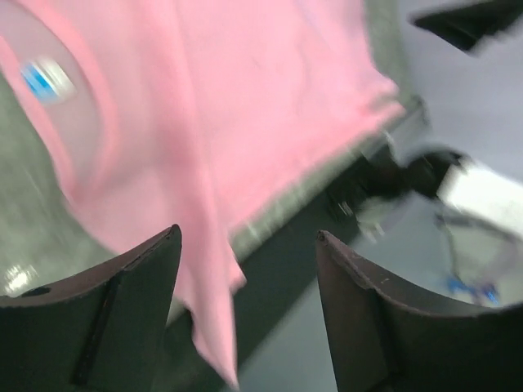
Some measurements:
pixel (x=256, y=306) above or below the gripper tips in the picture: Below
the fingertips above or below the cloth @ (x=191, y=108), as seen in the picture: Below
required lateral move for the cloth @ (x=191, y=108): Left
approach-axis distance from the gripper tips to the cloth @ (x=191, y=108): 0.196 metres
